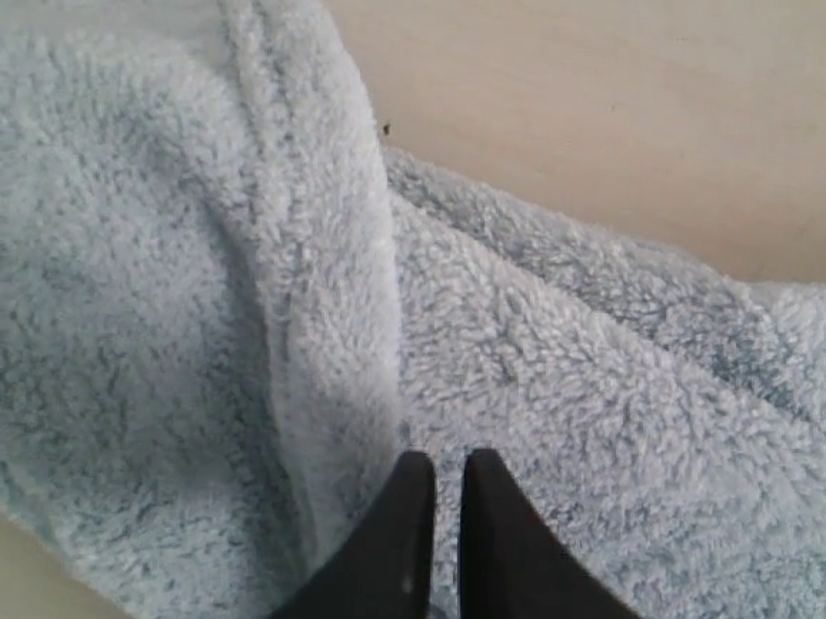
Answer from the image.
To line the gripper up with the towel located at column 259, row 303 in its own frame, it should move 0.037 meters left and 0.026 meters up.
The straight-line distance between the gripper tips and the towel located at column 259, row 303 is 0.053 meters.
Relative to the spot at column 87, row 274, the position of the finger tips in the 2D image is lower.
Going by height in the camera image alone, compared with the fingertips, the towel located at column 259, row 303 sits higher.
